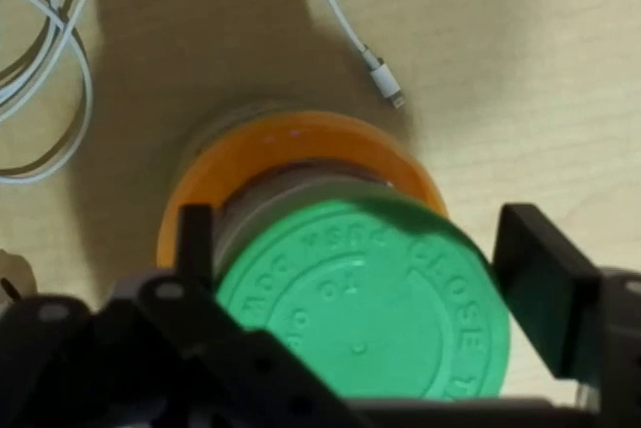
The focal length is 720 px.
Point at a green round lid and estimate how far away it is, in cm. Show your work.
Pixel: (362, 280)
Opposite edges: (275, 223), (501, 384)
Apparent span = sqrt((501 - 275)^2 + (384 - 223)^2) = 277 px
True span ≈ 6.5 cm
Distance = focal length * true span / apparent span = 720 * 6.5 / 277 = 16.9 cm
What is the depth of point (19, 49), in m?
0.341
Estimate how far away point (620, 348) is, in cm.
9.9
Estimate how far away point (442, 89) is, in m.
0.355
